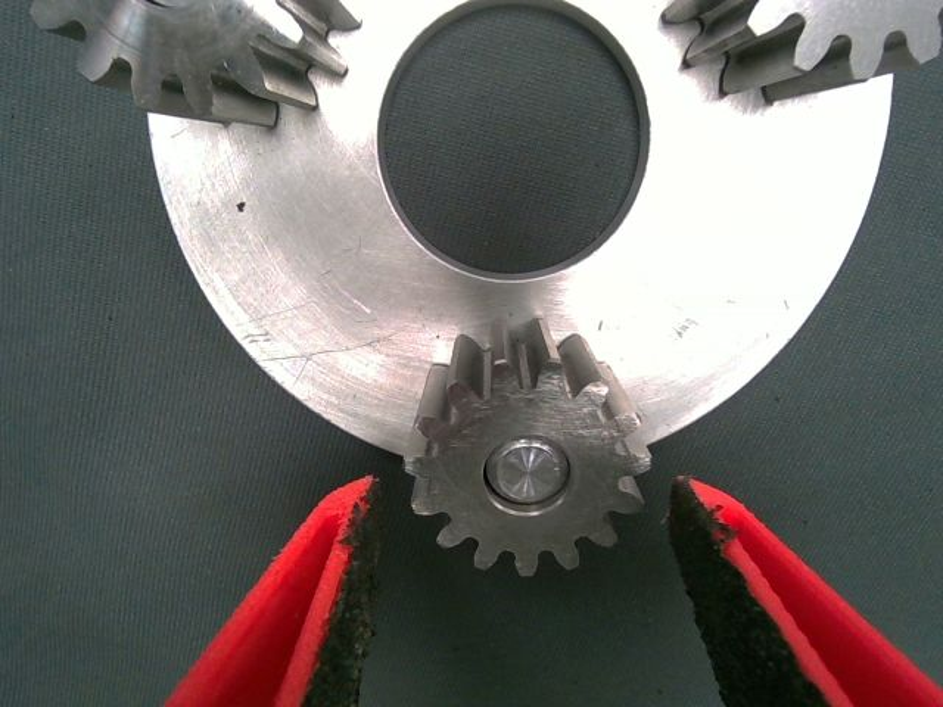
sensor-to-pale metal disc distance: 11 cm
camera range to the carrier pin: 10 cm
